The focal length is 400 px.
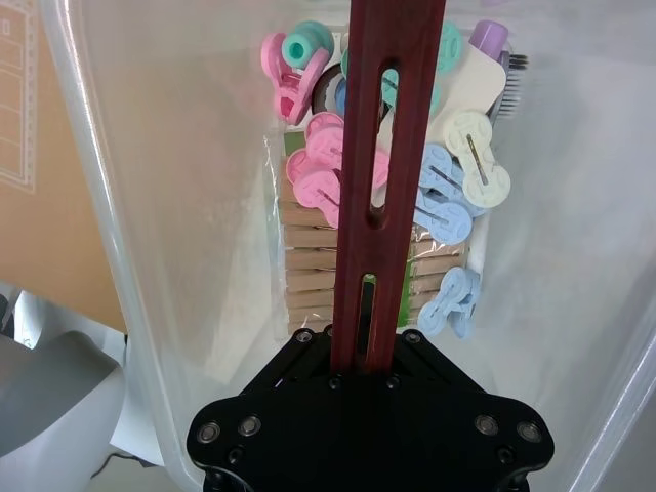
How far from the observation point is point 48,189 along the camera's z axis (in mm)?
409

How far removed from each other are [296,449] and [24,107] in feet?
1.427

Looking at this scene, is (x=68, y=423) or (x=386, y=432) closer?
(x=386, y=432)

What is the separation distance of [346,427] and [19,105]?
0.443 metres

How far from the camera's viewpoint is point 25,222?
1.408 feet

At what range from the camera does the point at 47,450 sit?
455 millimetres

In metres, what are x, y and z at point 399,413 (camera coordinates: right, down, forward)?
(0.021, 0.047, 0.113)

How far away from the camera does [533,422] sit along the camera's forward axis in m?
0.109

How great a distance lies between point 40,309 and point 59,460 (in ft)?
0.650

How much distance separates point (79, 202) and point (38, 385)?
0.722 feet

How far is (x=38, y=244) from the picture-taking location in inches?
17.17

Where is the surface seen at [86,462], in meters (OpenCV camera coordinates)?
(-0.331, 0.298, 0.551)

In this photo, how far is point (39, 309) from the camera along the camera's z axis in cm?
54.8

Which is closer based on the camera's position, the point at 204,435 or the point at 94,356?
the point at 204,435

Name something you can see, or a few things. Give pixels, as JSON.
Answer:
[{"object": "dark red-brown handle", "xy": [387, 174]}, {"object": "coloured clips", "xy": [328, 168]}]

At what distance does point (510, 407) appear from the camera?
11.3 centimetres

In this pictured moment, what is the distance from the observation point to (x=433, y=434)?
10.6 cm

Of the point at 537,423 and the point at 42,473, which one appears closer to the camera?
the point at 537,423
